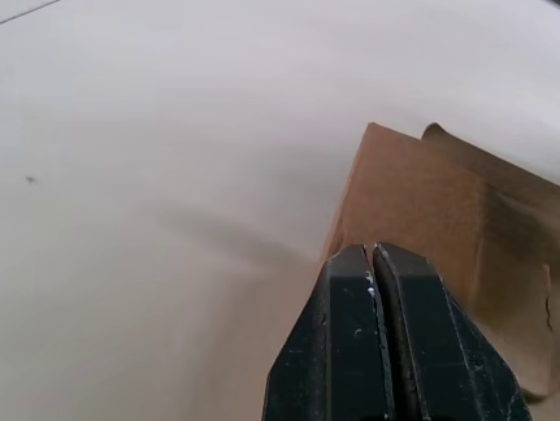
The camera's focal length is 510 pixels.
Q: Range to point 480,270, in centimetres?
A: about 10.9 cm
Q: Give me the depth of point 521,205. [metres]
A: about 0.127 m
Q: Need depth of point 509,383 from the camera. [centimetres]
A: about 6.0 cm
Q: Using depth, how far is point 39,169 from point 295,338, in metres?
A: about 0.149 m
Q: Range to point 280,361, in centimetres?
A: about 6.6 cm
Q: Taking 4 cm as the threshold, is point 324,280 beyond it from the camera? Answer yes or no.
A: yes
